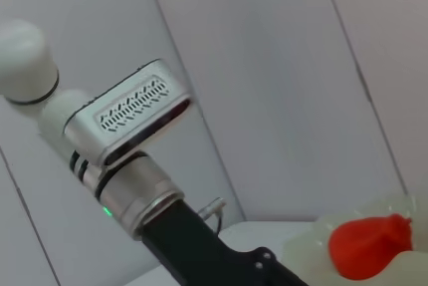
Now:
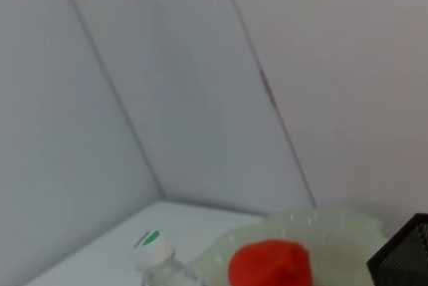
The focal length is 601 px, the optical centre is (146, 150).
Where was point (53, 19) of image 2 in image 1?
[148, 45]
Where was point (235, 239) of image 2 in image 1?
[331, 224]
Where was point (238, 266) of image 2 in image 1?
[339, 239]
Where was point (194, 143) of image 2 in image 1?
[281, 154]
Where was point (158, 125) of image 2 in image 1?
[244, 141]
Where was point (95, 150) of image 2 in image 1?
[180, 169]
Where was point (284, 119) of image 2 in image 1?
[378, 113]
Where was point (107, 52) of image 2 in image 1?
[196, 74]
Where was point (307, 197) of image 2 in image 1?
[400, 195]
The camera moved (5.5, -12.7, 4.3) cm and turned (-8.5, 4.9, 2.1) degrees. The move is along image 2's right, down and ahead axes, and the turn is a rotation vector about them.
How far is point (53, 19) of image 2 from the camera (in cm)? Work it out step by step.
Match in image 1: (148, 45)
Lens distortion: small
Corrected for the turn = (148, 45) rotated by (8.5, -4.9, -2.1) degrees = (90, -50)
Shift in y = -50 - 19 = -69 px
Pixels from centre = -50 - 150 = -200 px
Depth = (focal length × move down - pixels from centre × move ahead) / shift = (601 × (-12.7) - (-200) × 4.3) / (-69) = (-7632.7 - (-860)) / (-69) = -6772.7 / (-69) = 98.2 cm
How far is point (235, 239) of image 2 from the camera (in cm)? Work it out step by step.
Match in image 1: (331, 224)
Lens distortion: small
Corrected for the turn = (331, 224) rotated by (8.5, -4.9, -2.1) degrees = (276, 128)
Shift in y = 128 - 239 = -111 px
Pixels from centre = 128 - 150 = -22 px
Depth = (focal length × move down - pixels from centre × move ahead) / shift = (601 × (-12.7) - (-22) × 4.3) / (-111) = (-7632.7 - (-94.6)) / (-111) = -7538.1 / (-111) = 67.9 cm
